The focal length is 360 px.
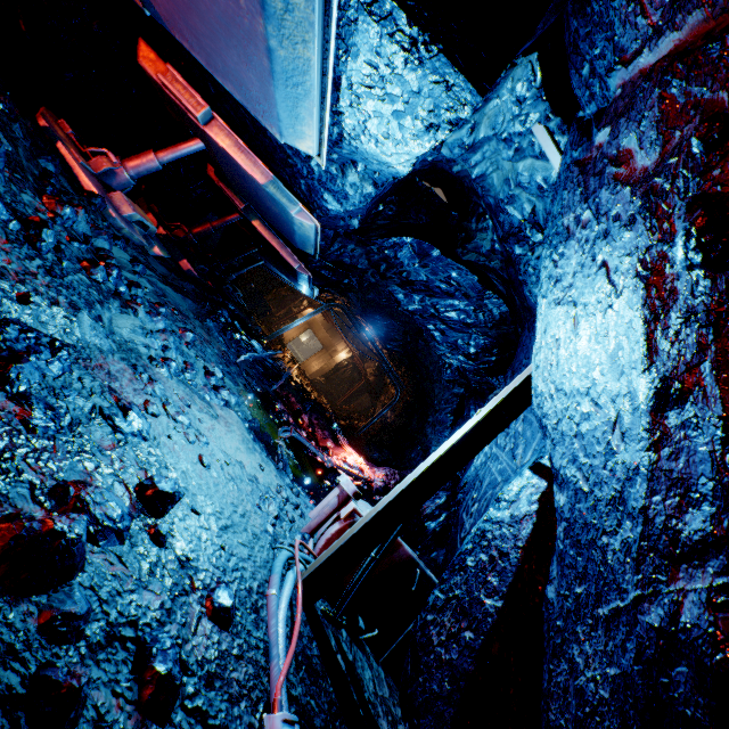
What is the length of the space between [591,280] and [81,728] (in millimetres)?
2501

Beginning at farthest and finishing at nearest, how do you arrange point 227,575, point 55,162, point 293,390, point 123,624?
1. point 293,390
2. point 55,162
3. point 227,575
4. point 123,624

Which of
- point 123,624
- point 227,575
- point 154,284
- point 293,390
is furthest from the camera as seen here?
point 293,390

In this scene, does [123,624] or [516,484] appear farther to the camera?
[516,484]

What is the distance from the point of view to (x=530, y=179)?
3551 mm

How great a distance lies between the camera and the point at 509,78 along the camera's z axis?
2.76 metres

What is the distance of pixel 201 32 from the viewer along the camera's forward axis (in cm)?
266

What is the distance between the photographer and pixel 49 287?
221 centimetres

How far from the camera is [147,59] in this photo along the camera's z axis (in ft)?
15.1

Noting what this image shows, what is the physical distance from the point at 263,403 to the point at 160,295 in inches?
105

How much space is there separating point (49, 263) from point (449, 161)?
422cm

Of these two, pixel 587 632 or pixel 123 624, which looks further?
pixel 587 632

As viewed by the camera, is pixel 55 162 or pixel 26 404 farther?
pixel 55 162

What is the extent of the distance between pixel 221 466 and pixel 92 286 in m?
1.73

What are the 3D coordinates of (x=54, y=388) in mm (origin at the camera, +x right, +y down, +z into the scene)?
(-1508, 119, 1771)

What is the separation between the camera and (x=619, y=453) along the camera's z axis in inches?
56.7

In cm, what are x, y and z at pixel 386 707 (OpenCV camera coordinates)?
(17, 261, 277)

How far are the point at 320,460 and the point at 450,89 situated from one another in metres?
6.67

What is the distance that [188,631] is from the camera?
5.14 feet

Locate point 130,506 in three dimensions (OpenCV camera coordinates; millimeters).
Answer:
(-1104, 669, 1720)

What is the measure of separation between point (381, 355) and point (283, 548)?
1264cm

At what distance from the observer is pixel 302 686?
202cm

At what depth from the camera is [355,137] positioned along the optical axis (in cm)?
288
